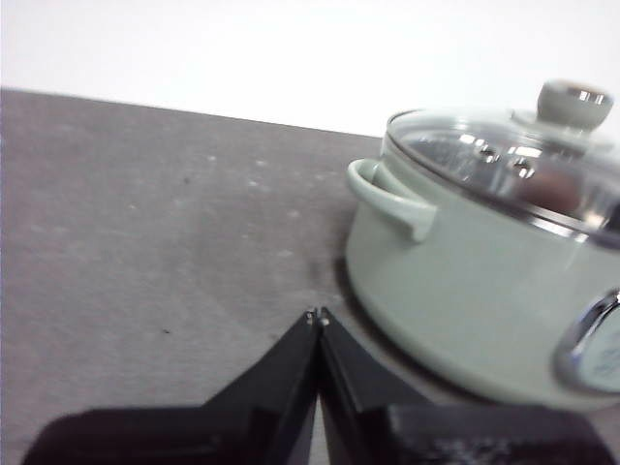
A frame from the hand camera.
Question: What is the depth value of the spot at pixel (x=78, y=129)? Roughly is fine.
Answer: 57 centimetres

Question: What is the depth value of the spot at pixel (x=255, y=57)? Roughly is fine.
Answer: 72 centimetres

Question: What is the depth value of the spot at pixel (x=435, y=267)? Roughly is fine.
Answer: 27 centimetres

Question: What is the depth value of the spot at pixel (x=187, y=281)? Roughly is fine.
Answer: 35 centimetres

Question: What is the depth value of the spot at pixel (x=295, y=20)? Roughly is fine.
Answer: 70 centimetres

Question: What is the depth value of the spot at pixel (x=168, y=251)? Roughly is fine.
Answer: 37 centimetres

